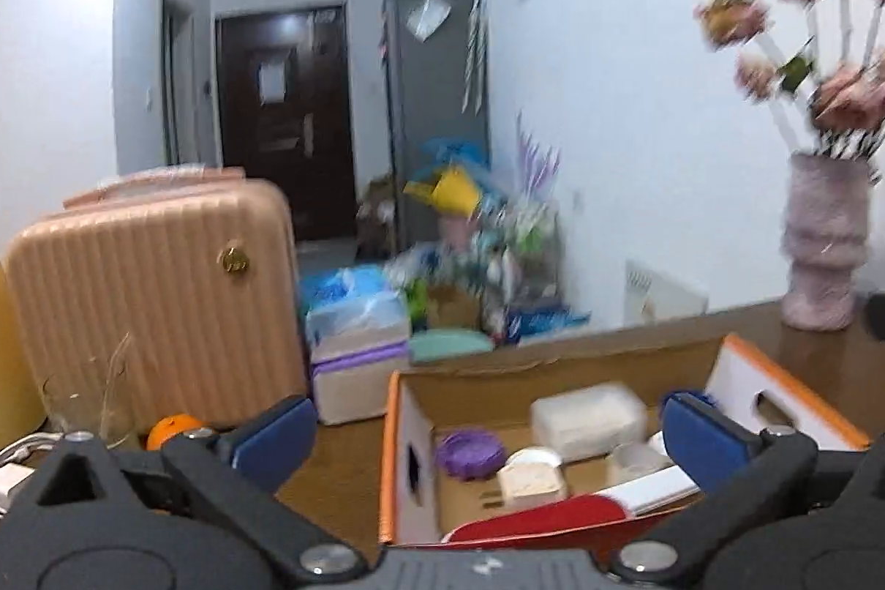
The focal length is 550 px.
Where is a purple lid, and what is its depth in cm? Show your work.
Pixel: (470, 451)
Edge pixels: (436, 455), (508, 455)
Span in the image = 508 − 436 = 72 px
True span ≈ 6.0 cm
Depth = focal length × true span ÷ span in the image = 550 × 6.0 ÷ 72 = 45.8 cm
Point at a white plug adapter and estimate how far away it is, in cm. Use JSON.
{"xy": [531, 484], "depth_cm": 37.2}
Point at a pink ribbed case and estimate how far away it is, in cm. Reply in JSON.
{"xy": [158, 304], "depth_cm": 43.2}
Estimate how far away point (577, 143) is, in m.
1.960
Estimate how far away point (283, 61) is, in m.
4.196
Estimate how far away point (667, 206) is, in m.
1.442
